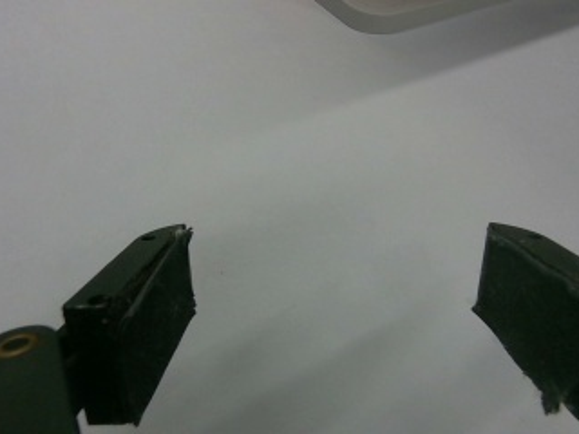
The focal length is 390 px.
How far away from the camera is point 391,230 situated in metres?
0.16

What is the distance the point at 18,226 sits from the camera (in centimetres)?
15.2

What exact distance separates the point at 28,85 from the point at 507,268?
23.4 centimetres

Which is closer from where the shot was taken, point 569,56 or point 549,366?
point 549,366

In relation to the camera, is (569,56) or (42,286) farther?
(569,56)

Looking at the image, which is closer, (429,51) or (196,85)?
(196,85)

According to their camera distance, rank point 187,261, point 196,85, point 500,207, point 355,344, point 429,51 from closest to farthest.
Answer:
point 187,261
point 355,344
point 500,207
point 196,85
point 429,51

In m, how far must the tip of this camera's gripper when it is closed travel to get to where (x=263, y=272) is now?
0.04

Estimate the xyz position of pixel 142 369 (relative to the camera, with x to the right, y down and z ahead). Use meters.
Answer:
(-0.027, 0.028, 0.073)

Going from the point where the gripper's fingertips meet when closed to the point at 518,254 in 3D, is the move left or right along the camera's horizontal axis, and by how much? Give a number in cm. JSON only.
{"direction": "right", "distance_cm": 3.3}

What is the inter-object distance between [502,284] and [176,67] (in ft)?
0.66

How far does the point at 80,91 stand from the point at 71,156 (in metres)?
0.05

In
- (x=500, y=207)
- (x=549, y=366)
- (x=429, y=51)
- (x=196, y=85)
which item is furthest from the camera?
(x=429, y=51)

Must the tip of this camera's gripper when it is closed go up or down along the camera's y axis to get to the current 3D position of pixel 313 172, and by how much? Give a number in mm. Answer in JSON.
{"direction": "up", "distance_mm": 27}

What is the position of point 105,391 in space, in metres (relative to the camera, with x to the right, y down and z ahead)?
(-0.031, 0.029, 0.067)

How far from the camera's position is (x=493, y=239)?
8.7cm

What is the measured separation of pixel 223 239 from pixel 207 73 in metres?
0.11

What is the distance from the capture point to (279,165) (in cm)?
17.6

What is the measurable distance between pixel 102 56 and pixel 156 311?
0.654 ft

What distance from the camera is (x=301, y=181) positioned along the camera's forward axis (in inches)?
6.70

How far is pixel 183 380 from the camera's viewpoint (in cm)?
11.9

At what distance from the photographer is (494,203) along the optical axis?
0.543ft

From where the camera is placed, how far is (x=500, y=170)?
17.7 cm

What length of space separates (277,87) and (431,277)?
12.9 cm

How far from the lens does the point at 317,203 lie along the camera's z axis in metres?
0.16

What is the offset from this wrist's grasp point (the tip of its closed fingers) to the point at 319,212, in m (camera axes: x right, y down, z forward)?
(-0.002, -0.009, 0.047)

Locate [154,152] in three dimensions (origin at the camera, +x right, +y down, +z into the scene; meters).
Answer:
(-0.060, -0.029, 0.179)
